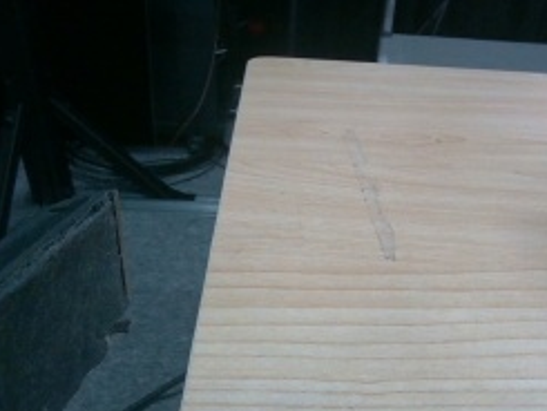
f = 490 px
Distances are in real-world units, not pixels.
| the point at (322, 356) → the point at (12, 70) length | 1009 mm |
| the point at (161, 119) / the point at (181, 123) distance | 58 mm |
| the point at (12, 70) depth (from camera) | 973 mm |
| depth to the point at (315, 351) | 173 mm |
| the point at (246, 374) to the point at (273, 43) dist | 1352 mm |
| farther target (the point at (246, 374), the point at (273, 43)) | the point at (273, 43) |
